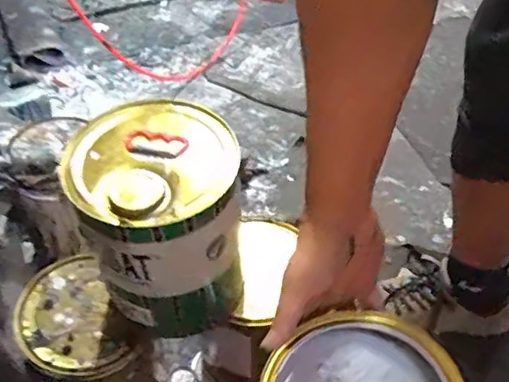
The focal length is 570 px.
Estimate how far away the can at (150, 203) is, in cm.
60.6
